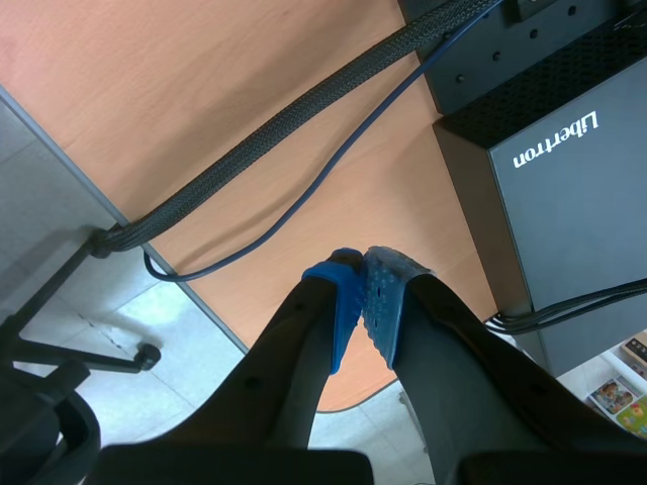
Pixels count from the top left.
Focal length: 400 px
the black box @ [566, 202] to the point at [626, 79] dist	8.0 cm.
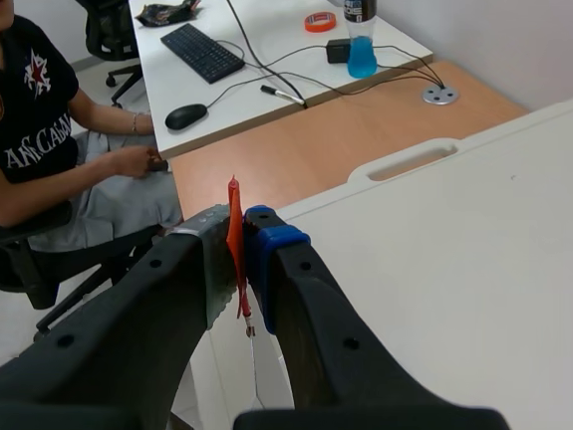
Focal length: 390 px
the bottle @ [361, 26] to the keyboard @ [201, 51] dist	50.1 cm.
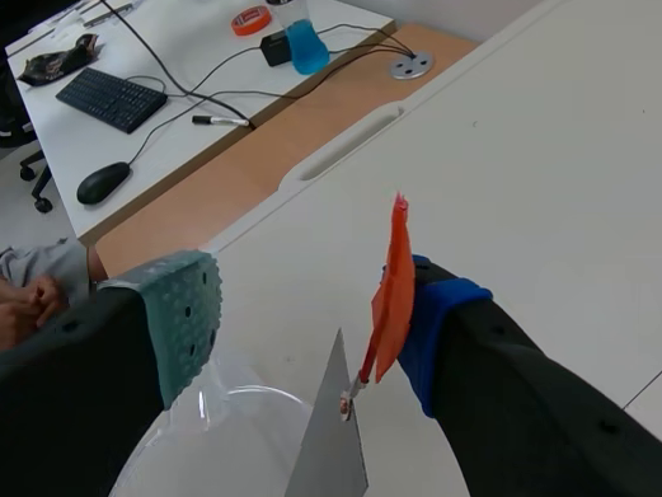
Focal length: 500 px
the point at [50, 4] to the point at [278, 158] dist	69.9 cm.
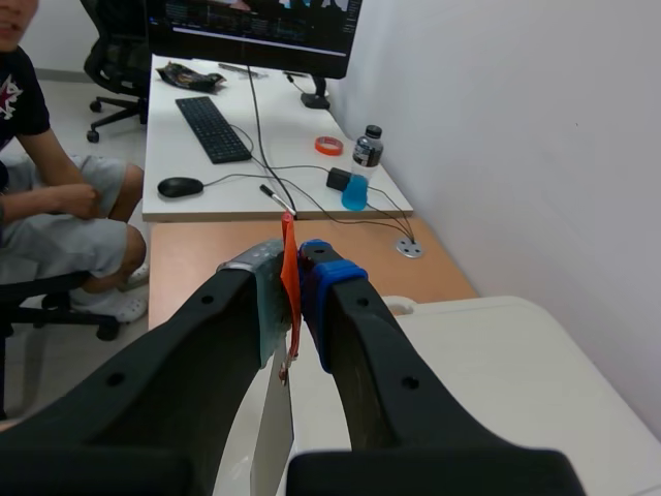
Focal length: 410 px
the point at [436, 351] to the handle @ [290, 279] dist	42.3 cm.
